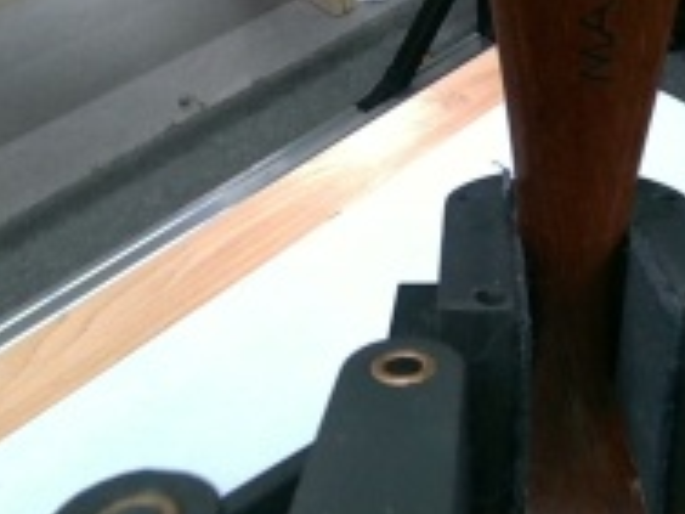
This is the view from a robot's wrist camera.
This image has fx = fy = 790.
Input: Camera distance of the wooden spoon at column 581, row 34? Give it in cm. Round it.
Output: 7
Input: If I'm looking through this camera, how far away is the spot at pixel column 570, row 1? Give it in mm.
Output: 66
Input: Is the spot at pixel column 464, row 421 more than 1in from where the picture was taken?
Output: yes
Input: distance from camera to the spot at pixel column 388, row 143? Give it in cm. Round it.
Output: 61
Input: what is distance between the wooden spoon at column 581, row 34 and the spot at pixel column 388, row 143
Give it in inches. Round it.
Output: 22
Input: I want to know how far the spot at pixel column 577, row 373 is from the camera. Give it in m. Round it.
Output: 0.10
